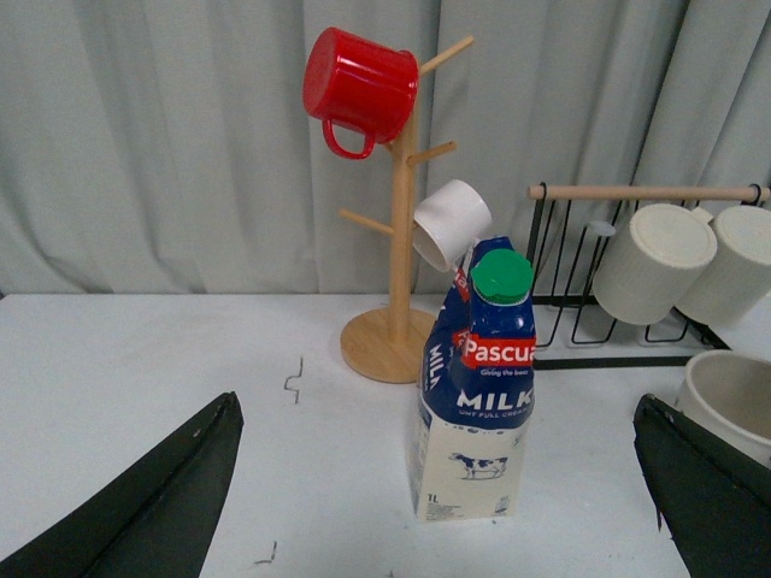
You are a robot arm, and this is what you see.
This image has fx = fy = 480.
the cup @ column 453, row 216 left or right of hand - right
gap fingertips the red mug - 31 centimeters
fingers to the cup @ column 453, row 216 forward along the tool axis - 36 centimeters
